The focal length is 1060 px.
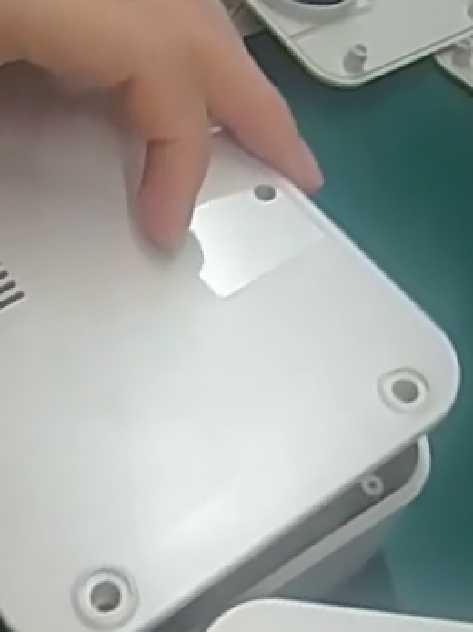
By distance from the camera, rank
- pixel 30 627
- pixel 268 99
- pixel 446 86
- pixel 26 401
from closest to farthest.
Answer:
pixel 30 627 → pixel 26 401 → pixel 268 99 → pixel 446 86

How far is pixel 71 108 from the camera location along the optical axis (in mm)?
238

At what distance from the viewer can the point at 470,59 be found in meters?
0.386

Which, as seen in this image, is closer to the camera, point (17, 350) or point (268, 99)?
point (17, 350)

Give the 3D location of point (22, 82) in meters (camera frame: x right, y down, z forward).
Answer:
(-0.050, -0.054, 0.241)

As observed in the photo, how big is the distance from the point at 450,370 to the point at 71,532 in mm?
77

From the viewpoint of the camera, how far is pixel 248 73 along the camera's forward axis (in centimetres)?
22.0

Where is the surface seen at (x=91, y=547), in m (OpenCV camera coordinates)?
(-0.024, 0.038, 0.182)

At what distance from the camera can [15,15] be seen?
0.185 m

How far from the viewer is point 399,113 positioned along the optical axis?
1.188ft

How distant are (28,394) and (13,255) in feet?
0.103

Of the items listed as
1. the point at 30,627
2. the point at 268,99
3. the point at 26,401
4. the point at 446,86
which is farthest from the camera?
the point at 446,86

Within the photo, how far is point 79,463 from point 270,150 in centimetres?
8.1

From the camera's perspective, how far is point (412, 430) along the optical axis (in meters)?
0.200

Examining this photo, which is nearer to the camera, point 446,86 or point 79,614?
point 79,614

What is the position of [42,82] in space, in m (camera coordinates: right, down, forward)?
(-0.045, -0.054, 0.240)

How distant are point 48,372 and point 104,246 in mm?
31

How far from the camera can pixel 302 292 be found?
0.213m

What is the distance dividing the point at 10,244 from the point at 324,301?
65 mm

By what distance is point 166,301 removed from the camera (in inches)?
8.30

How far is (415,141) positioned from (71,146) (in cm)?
15.6

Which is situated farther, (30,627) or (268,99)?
(268,99)

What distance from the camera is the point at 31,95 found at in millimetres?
239
